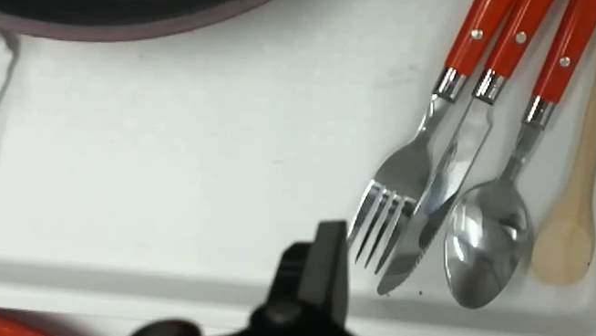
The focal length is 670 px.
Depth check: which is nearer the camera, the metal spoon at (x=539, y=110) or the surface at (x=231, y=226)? The metal spoon at (x=539, y=110) is in front.
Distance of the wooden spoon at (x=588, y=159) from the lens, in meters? About 0.306 meters.
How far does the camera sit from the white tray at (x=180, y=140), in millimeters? Somewhere near 347 millimeters.
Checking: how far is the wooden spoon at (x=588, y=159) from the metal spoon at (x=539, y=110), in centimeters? That's roughly 3.4 centimeters.
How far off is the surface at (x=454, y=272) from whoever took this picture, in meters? It's 0.325 meters away.
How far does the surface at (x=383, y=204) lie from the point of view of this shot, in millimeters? 332 millimeters, roughly.
